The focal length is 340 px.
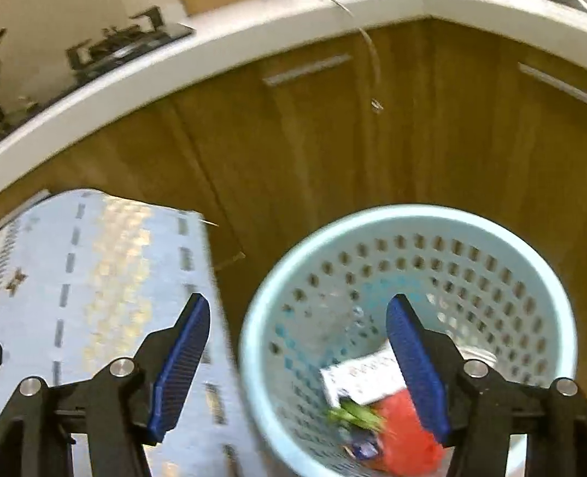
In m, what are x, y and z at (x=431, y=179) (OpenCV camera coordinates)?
(0.319, -0.133, 0.725)

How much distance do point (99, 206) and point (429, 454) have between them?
1.372 feet

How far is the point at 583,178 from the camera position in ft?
1.10

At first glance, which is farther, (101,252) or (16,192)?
(16,192)

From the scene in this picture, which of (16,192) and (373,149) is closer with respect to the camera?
(16,192)

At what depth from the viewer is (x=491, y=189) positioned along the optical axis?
54.9 cm

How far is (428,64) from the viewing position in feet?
1.72

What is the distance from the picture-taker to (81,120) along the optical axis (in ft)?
1.17

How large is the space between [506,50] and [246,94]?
393 millimetres

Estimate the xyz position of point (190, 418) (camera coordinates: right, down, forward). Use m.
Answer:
(-0.060, 0.105, 0.169)

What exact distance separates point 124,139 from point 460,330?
50.8 centimetres

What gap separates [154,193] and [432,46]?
54.0 centimetres

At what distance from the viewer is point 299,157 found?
554 millimetres

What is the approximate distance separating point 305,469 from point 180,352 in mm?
154

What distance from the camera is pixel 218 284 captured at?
653 millimetres

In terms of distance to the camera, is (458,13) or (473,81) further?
(473,81)

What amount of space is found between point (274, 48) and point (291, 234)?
354 mm

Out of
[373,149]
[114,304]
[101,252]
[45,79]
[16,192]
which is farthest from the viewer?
[45,79]

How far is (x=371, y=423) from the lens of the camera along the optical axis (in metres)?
0.30

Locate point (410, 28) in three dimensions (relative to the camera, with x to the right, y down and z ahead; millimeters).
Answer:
(197, -352, 464)

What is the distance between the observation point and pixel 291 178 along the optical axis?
1.882ft

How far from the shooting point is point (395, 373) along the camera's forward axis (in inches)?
13.74

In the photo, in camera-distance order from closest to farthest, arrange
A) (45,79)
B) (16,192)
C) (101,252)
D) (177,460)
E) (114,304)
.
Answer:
(177,460) < (114,304) < (101,252) < (16,192) < (45,79)
